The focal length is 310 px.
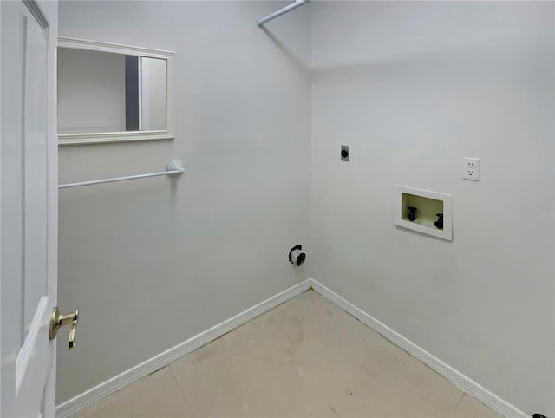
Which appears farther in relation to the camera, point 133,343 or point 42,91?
point 133,343

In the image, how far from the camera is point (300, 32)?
6.93 feet

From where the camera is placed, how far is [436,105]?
5.17ft

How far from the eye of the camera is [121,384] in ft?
5.43

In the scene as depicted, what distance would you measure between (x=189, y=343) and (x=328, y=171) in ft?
4.81

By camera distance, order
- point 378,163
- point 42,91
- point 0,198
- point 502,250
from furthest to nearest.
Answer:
point 378,163
point 502,250
point 42,91
point 0,198

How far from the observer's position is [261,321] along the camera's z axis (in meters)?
2.20

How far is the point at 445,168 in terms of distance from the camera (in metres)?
1.58

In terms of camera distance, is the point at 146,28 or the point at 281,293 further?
the point at 281,293

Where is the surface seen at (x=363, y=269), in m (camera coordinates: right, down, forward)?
(0.59, 0.41, 2.12)

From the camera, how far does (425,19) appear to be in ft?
5.16

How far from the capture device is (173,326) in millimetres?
1817

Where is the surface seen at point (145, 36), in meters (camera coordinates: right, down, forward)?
(-0.62, -0.81, 1.45)

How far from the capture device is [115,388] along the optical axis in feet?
5.36

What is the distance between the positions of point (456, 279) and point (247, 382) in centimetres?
125

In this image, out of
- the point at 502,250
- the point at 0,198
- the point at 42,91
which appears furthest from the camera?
the point at 502,250

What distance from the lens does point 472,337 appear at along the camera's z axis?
5.24ft

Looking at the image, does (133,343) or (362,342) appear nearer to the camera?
(133,343)

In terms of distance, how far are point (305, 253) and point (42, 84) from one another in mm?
2059

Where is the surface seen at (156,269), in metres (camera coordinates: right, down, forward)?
(-0.66, 0.33, 1.69)

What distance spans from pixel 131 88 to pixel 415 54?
1.45m

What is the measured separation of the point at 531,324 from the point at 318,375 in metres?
1.06

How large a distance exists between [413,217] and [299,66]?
1264 millimetres
